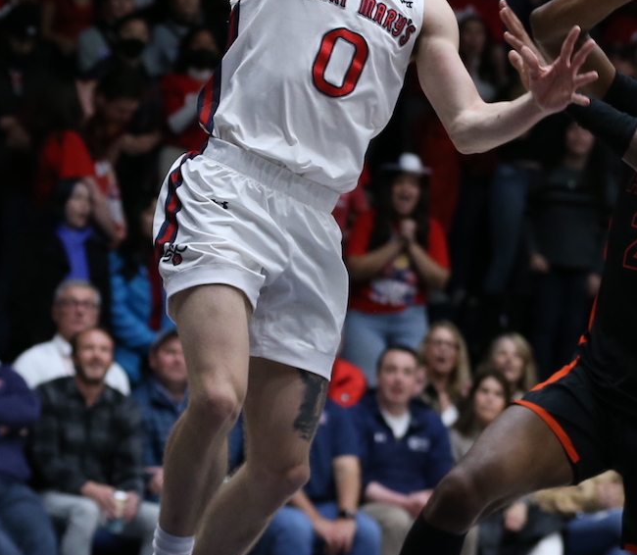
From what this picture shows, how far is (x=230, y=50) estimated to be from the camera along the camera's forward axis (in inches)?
227

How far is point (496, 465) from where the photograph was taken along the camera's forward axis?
611 centimetres

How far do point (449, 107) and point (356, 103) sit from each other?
277 millimetres

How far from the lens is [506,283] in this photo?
43.1ft

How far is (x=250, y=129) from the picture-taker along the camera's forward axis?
5719 mm

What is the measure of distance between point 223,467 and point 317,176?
0.84m

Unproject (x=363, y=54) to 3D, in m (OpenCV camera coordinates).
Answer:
(0.12, -0.61, 5.75)

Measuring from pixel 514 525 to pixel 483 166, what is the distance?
266 centimetres

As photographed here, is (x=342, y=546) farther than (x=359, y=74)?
Yes

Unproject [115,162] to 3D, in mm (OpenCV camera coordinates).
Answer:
(-1192, -674, 12199)

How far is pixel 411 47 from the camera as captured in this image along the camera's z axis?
19.5 ft

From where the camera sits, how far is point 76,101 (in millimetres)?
11973

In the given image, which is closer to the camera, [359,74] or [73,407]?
[359,74]

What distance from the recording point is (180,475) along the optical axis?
557cm

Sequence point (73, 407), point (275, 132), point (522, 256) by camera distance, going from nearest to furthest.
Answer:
point (275, 132) → point (73, 407) → point (522, 256)

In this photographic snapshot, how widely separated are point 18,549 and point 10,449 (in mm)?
547

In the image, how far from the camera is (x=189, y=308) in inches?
217

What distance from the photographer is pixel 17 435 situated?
1095 centimetres

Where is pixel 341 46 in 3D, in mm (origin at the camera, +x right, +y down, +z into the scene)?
(64, -633, 5717)

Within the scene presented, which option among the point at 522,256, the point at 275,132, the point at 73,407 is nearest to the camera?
the point at 275,132

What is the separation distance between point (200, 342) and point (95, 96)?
22.7ft

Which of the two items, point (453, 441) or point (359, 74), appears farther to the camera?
point (453, 441)

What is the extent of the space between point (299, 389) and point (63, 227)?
19.7ft
